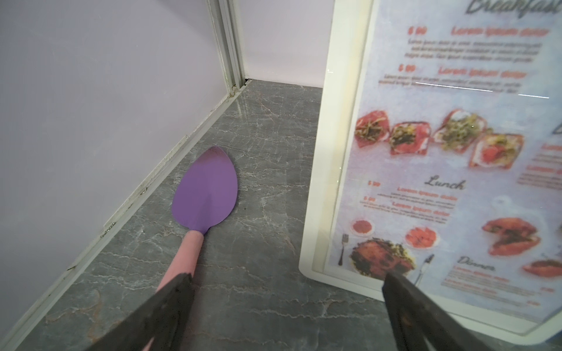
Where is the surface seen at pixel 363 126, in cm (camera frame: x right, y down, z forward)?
(4.1, -2.2, 10.0)

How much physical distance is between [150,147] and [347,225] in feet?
0.975

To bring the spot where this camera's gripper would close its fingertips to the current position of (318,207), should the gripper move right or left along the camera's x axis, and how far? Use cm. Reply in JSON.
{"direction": "right", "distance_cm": 2.3}

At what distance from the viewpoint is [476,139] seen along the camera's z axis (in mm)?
89

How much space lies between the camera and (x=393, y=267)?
139 millimetres

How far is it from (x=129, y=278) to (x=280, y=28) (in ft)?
1.392

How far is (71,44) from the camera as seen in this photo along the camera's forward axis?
0.199m

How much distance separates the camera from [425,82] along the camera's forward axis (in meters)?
0.085

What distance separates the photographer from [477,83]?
0.262 feet

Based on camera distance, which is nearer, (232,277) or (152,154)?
(232,277)

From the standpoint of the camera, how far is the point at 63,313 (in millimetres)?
163

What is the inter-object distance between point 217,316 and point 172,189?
0.147 meters

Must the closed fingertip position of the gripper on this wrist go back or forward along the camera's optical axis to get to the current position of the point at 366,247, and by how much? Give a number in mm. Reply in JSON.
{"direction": "forward", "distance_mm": 42}

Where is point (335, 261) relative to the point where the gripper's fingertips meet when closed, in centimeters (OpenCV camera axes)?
(4.0, 1.4, 5.8)

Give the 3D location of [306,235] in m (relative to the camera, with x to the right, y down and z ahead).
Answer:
(0.017, 0.043, 0.147)

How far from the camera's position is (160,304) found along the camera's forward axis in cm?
7.3

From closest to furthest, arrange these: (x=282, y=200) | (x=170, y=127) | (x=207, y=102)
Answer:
1. (x=282, y=200)
2. (x=170, y=127)
3. (x=207, y=102)

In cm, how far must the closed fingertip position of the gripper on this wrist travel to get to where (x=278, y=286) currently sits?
8.5

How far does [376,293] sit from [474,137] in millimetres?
124

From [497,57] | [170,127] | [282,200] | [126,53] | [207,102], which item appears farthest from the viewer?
[207,102]

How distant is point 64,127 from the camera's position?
203mm

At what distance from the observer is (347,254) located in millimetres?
145

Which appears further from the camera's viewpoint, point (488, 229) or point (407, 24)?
point (488, 229)

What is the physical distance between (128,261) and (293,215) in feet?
0.539

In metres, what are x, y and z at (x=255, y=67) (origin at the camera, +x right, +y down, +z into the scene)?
(-0.062, -0.221, 0.441)

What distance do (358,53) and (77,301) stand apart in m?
0.270

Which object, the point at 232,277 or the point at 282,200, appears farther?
the point at 282,200
